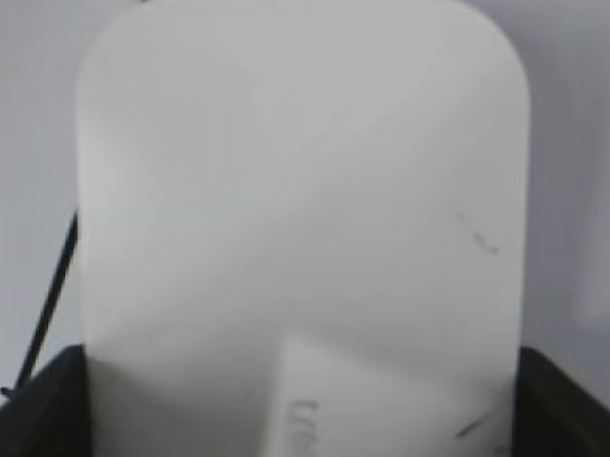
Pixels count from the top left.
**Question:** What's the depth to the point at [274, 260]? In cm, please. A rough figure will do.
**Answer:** 10cm

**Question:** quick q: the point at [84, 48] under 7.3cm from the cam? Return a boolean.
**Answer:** False

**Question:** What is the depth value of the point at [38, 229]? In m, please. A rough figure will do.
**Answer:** 0.14m

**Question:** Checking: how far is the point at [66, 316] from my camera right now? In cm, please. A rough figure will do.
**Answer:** 14cm

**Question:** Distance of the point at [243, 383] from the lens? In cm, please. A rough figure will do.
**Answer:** 11cm

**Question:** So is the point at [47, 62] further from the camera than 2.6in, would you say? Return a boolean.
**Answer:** True

